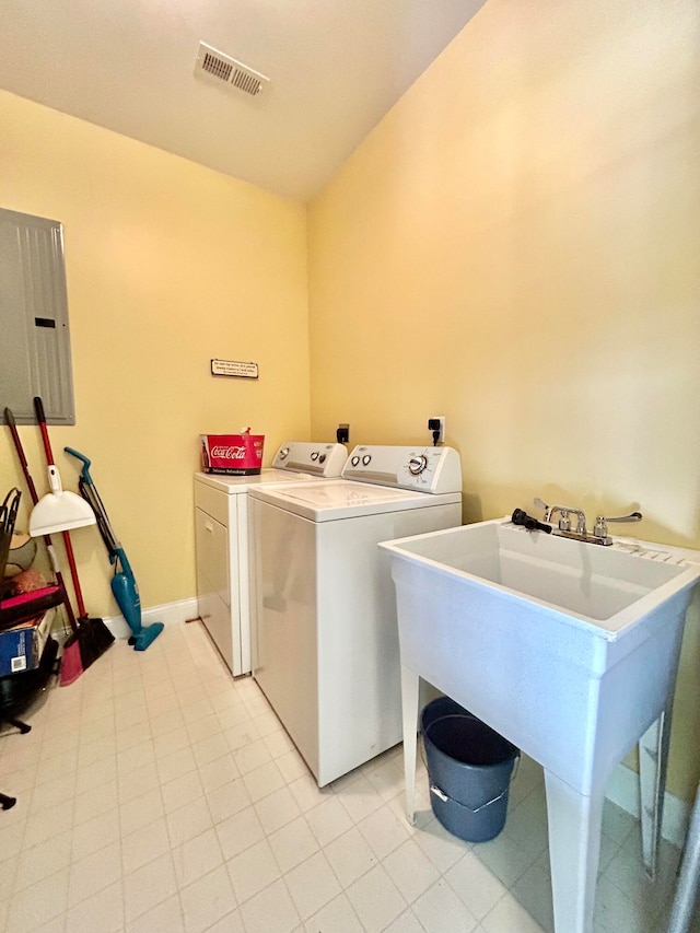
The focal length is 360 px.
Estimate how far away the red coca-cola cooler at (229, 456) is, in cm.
201.8
